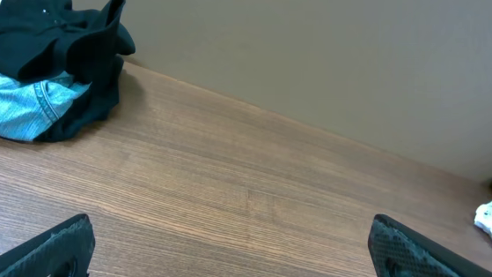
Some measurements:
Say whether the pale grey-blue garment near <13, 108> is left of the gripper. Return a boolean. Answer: true
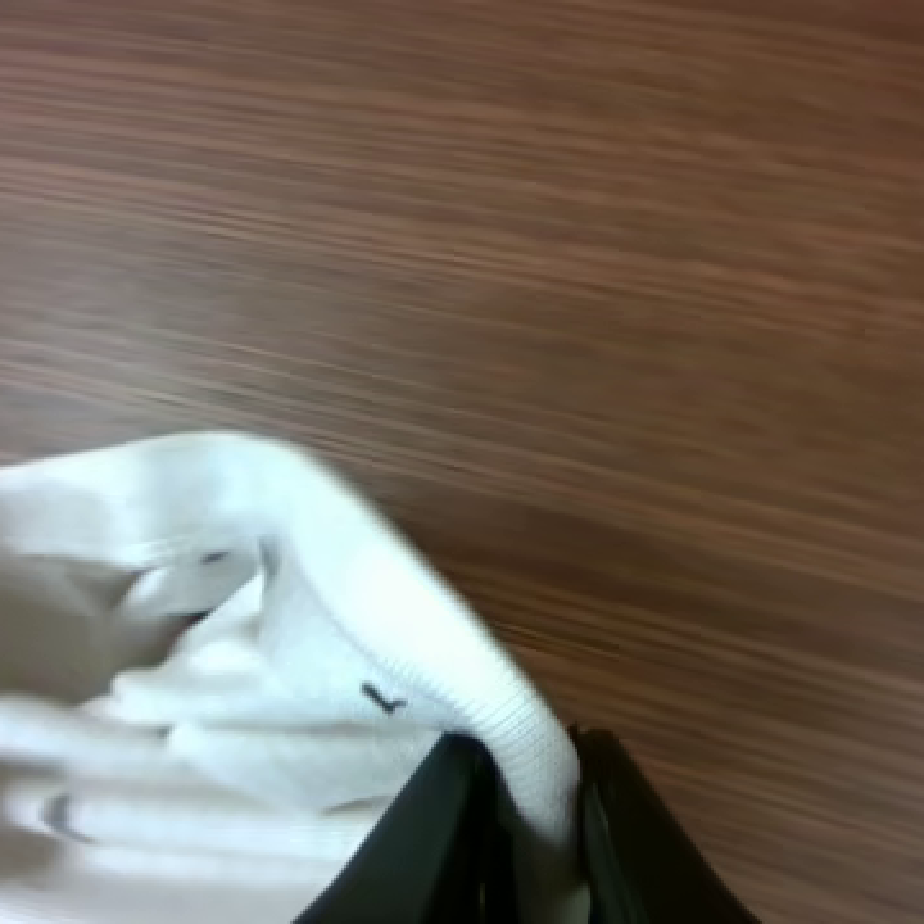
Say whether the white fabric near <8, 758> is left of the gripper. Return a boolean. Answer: true
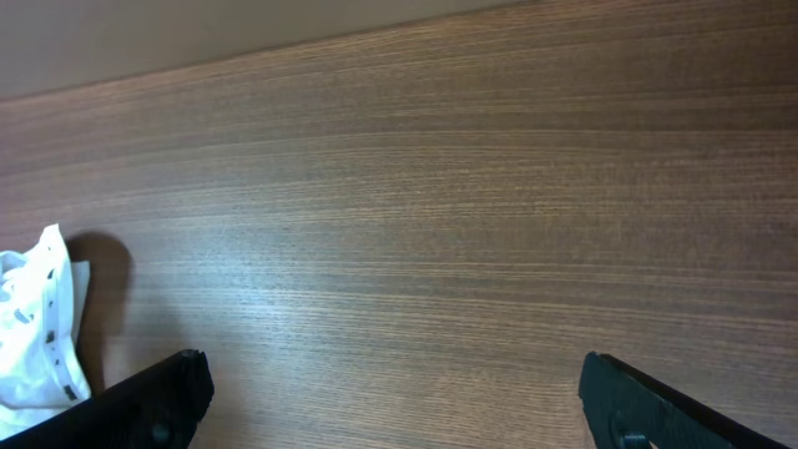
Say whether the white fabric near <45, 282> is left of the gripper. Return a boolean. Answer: true
